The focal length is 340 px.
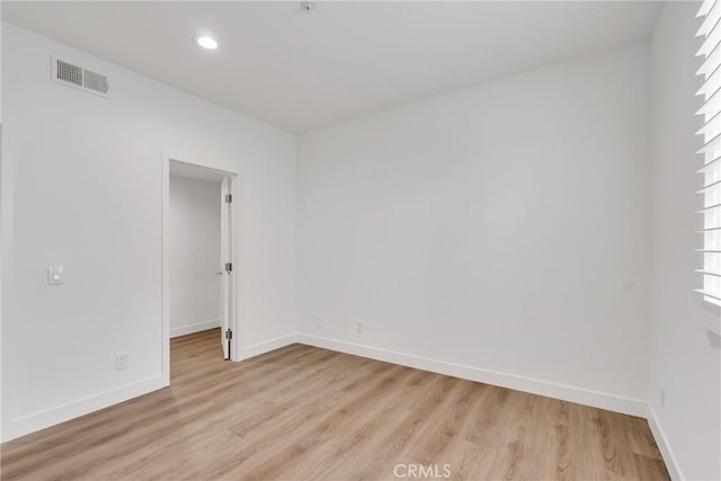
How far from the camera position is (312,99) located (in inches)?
139

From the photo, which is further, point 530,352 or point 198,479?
point 530,352

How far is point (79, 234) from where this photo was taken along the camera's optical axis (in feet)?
8.58

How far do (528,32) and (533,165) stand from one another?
1031 millimetres

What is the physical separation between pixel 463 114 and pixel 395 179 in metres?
0.94

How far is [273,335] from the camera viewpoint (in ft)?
13.9

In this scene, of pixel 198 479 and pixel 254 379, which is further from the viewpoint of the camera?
pixel 254 379

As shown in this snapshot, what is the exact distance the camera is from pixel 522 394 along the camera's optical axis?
293cm

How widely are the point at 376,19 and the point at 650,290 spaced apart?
2.74 meters

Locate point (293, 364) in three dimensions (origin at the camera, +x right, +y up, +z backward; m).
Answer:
(-0.73, -1.34, -3.70)

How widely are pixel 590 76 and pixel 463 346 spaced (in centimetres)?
255

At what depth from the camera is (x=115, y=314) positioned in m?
2.81

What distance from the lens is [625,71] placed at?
8.51 feet

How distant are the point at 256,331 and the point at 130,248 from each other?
1667 millimetres

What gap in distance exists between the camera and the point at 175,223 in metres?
5.18

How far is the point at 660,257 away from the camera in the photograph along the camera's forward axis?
87.4 inches

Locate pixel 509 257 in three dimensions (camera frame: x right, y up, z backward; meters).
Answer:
(1.34, -0.15, -3.07)

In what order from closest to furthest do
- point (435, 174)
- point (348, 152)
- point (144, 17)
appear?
point (144, 17) < point (435, 174) < point (348, 152)

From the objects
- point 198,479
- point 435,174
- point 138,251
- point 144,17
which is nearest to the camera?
point 198,479

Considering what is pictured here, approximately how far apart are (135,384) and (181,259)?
8.70 feet

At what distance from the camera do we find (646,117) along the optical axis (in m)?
2.52

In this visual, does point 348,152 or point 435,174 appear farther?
point 348,152

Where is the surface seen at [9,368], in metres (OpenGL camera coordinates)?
(-2.32, -0.85, -2.26)
